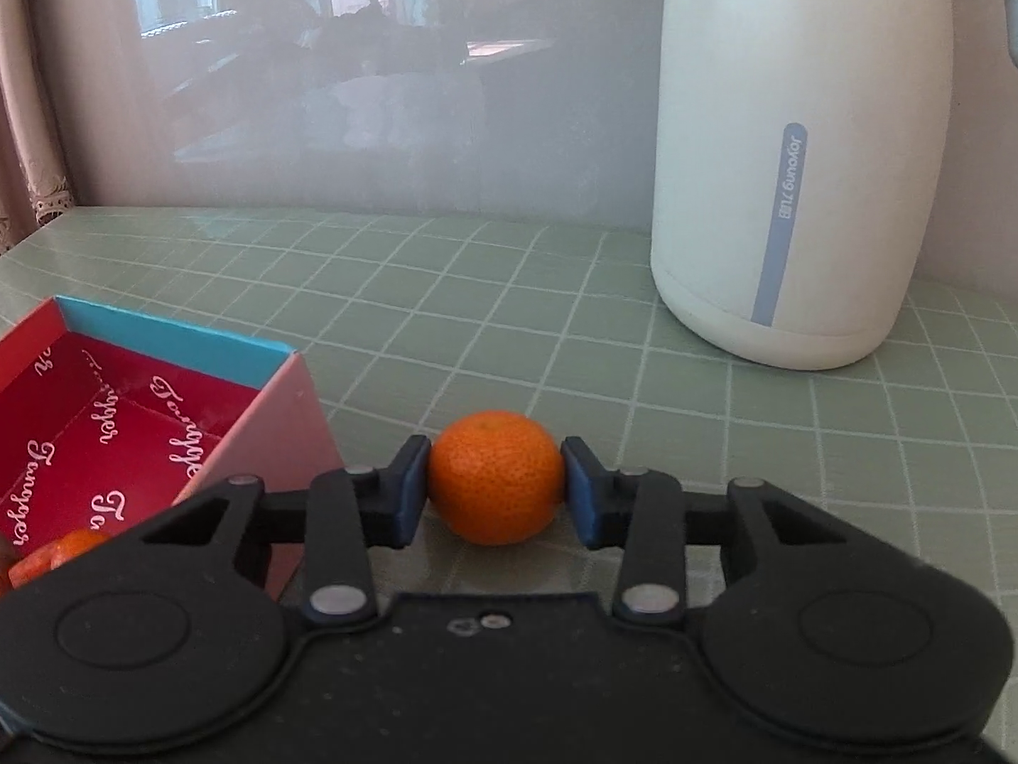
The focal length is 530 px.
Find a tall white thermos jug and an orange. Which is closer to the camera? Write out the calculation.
Tall white thermos jug: pixel (806, 98), depth ≈ 15.0 cm
Orange: pixel (494, 463), depth ≈ 11.6 cm
Compare the depths: 11.6 < 15.0
Closer: orange
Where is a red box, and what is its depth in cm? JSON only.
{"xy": [96, 416], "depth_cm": 20.7}
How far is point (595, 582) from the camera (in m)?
0.14
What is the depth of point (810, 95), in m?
0.15
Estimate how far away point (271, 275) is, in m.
0.30
